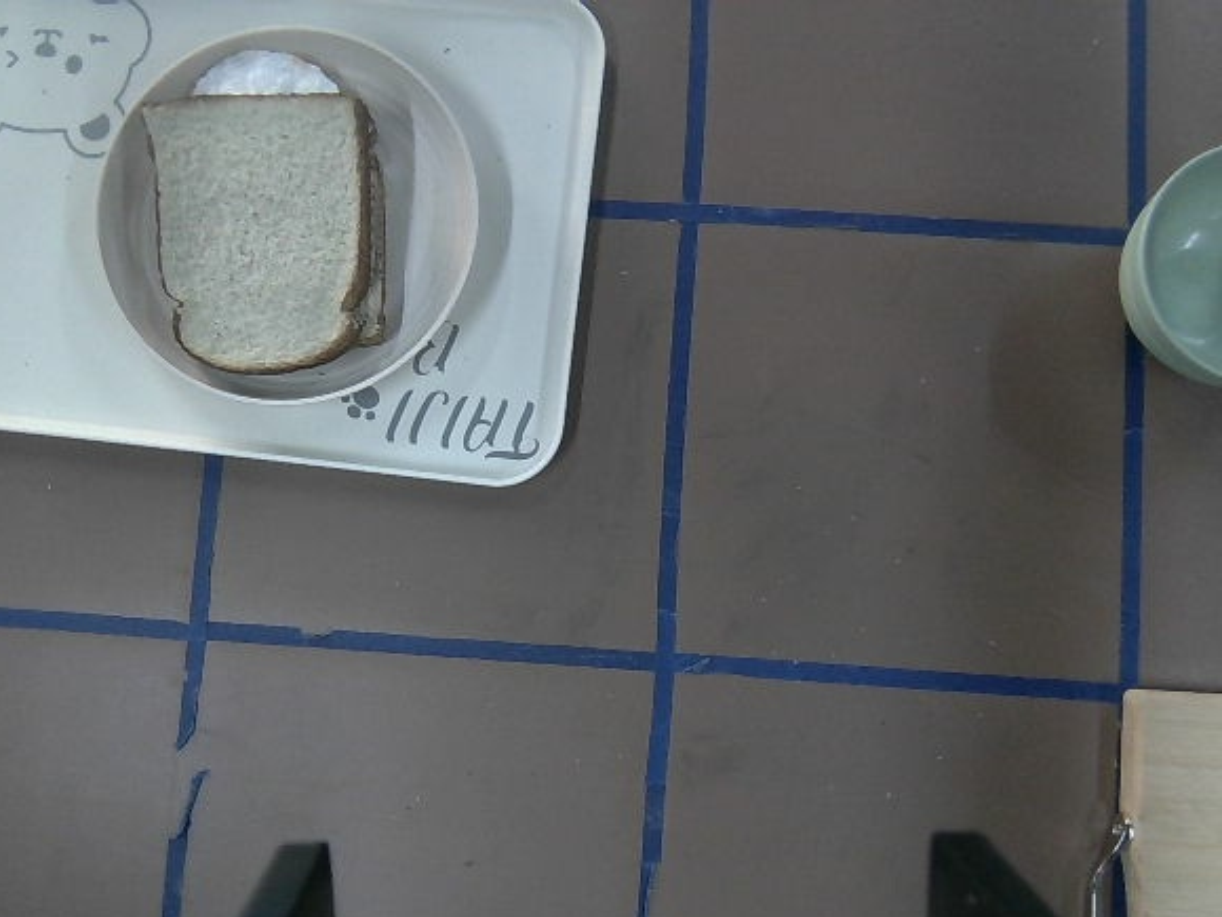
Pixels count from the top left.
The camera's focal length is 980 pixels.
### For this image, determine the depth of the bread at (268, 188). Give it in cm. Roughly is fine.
around 48 centimetres

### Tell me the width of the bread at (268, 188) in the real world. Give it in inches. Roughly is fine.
around 4 inches

